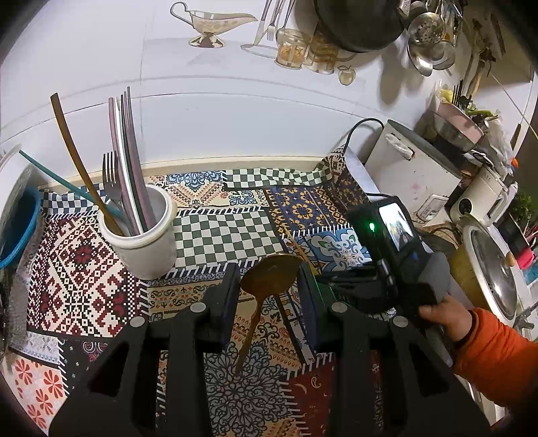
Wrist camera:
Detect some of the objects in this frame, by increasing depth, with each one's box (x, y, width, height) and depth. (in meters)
metal fork: [102, 152, 35, 84], 0.191 m
white cup: [98, 185, 80, 95], 0.197 m

